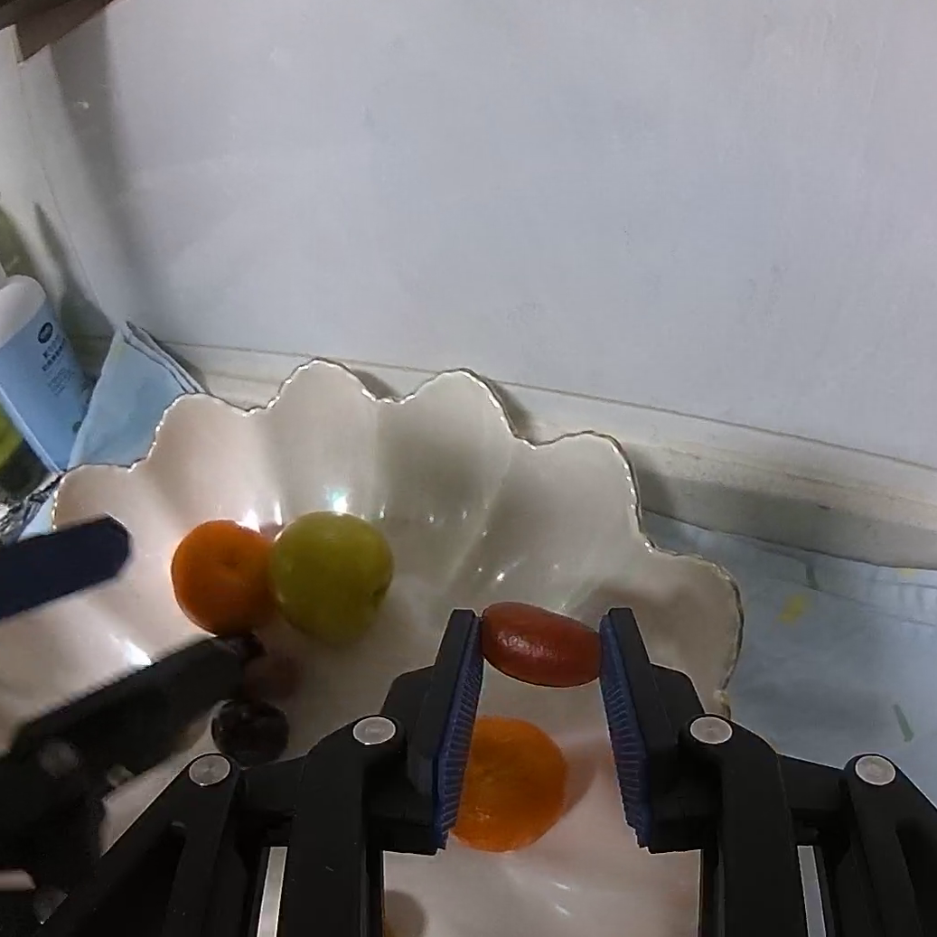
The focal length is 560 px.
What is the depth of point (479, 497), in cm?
20.7
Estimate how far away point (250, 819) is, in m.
0.061
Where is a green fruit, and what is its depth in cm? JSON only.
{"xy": [332, 573], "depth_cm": 17.9}
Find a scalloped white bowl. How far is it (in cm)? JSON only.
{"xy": [441, 431], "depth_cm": 21.0}
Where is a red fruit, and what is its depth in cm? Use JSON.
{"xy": [539, 644], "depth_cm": 11.4}
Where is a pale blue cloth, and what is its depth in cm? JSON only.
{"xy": [894, 666], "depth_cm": 18.5}
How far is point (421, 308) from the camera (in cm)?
20.2
